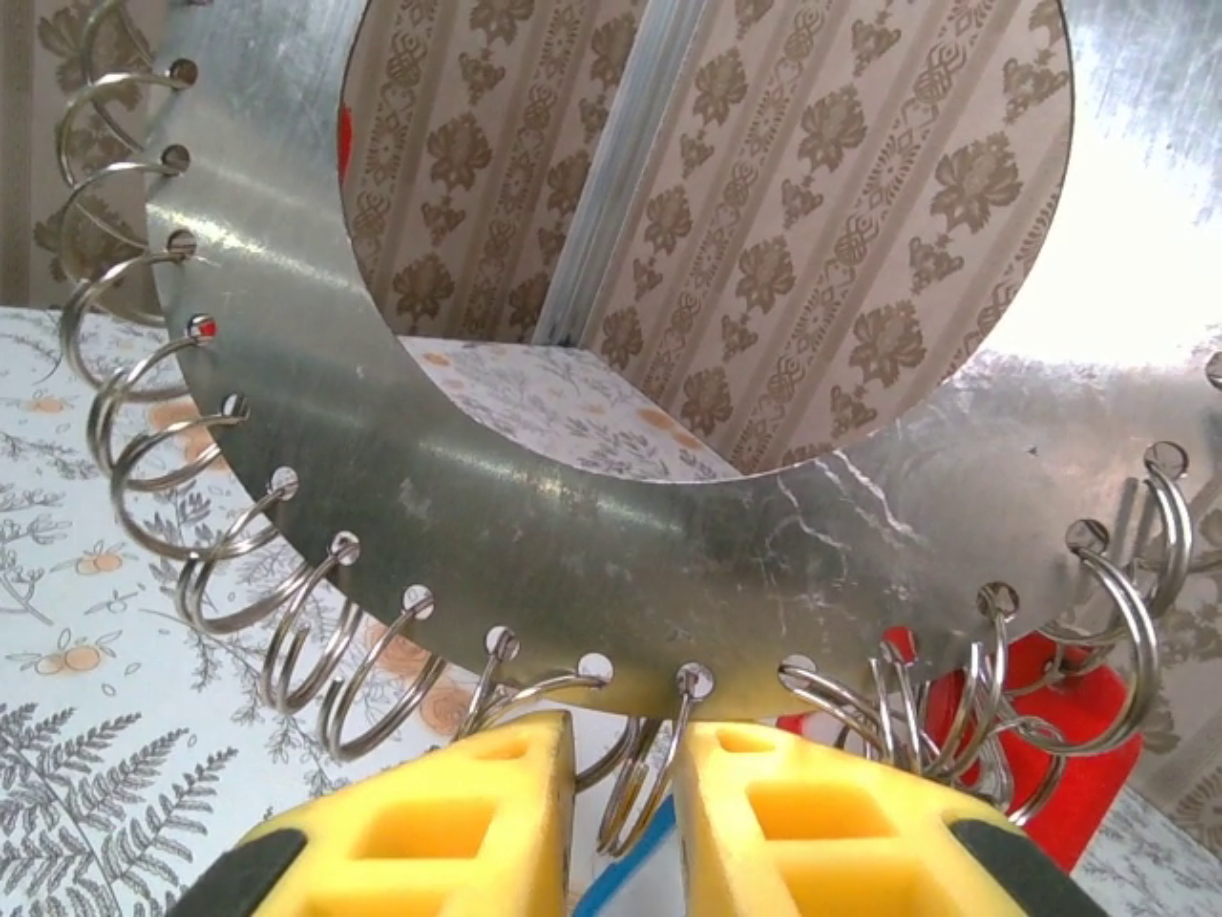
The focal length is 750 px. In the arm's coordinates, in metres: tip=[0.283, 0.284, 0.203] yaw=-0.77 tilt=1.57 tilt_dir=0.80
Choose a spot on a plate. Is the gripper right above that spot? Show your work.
Plate: pixel (631, 554)
Spot straight below the gripper: (626, 742)
Offset right in the picture ≈ -0.008 m
Offset up in the picture ≈ 0.008 m
Picture right, in the arm's axes = (cos(yaw), sin(yaw)) = (cos(-0.77), sin(-0.77)) = (0.718, -0.696)
Picture up, in the arm's axes = (-sin(yaw), cos(yaw)) = (0.696, 0.718)
Move = offset right × picture right + offset up × picture up = -0.008 × (0.718, -0.696) + 0.008 × (0.696, 0.718) = (0.000, 0.011) m
New position = tip + move = (0.283, 0.284) + (0.000, 0.011) = (0.283, 0.295) m
Distance to move = √(0.000² + 0.011²) = 0.011 m
Lined up (within 0.02 m)? 0.011 < 0.02, so yes
